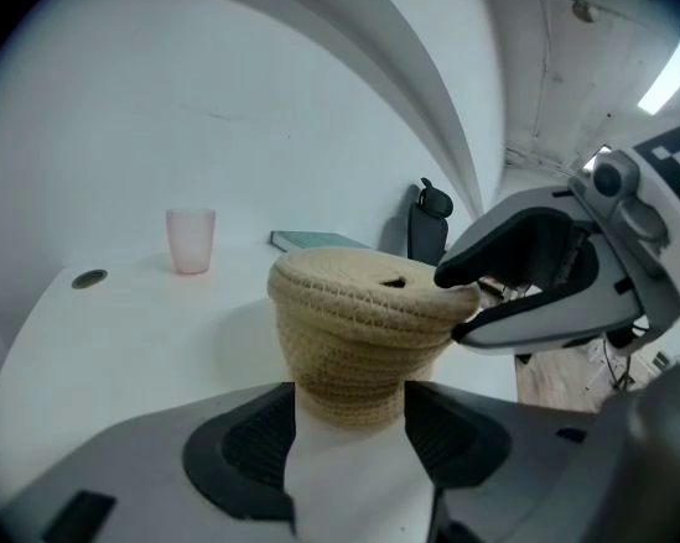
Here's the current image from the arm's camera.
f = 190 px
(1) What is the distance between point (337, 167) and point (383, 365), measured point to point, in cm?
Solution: Estimated: 61.4 centimeters.
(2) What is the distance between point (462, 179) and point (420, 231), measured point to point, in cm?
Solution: Estimated: 131.6 centimeters.
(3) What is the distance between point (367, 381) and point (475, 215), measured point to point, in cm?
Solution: Estimated: 389.0 centimeters.
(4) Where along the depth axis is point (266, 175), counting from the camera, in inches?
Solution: It's 16.9 inches away.
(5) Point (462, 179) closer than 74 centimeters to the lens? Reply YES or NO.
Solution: NO
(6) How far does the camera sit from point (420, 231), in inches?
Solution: Point (420, 231) sits about 34.4 inches away.
